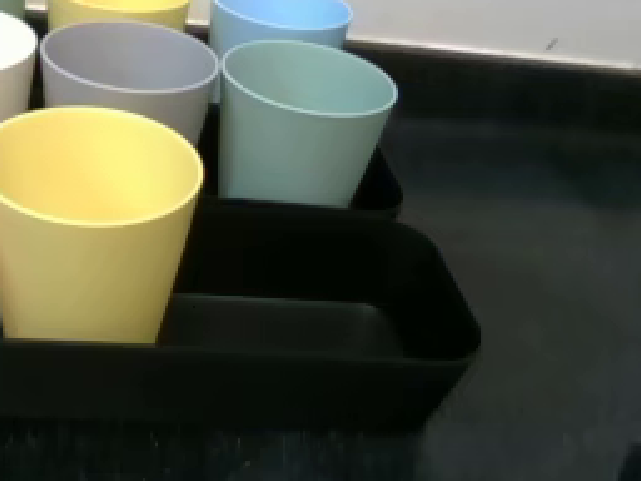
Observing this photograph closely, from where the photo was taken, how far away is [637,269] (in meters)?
0.482

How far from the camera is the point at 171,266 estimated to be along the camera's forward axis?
0.912 feet

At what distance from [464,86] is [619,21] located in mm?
114

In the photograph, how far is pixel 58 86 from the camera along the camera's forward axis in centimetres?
33.5

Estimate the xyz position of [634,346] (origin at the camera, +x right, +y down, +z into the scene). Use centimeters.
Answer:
(14.8, 5.1, 41.9)

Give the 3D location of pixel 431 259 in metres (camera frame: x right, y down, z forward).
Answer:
(0.046, 0.008, 0.361)

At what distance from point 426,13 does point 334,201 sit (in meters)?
0.235

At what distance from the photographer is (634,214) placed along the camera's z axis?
1.759 feet

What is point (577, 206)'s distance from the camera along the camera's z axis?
0.527 meters

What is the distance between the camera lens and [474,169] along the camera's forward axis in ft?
1.772

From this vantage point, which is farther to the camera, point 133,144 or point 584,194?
point 584,194

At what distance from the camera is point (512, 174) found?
0.544 meters

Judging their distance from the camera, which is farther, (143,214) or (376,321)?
(376,321)

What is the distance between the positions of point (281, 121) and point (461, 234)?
0.528 feet

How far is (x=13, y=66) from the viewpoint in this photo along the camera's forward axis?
322 millimetres

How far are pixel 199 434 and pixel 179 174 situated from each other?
0.097 m

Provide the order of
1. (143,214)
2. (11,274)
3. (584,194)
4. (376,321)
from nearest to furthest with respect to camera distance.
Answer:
(11,274) < (143,214) < (376,321) < (584,194)

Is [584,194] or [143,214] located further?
[584,194]

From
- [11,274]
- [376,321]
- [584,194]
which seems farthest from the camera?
[584,194]

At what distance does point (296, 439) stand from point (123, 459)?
0.220ft

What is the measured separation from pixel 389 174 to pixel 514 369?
110 mm

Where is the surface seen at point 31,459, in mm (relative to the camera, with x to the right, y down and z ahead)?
(-101, 77, 274)

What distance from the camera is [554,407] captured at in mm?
367
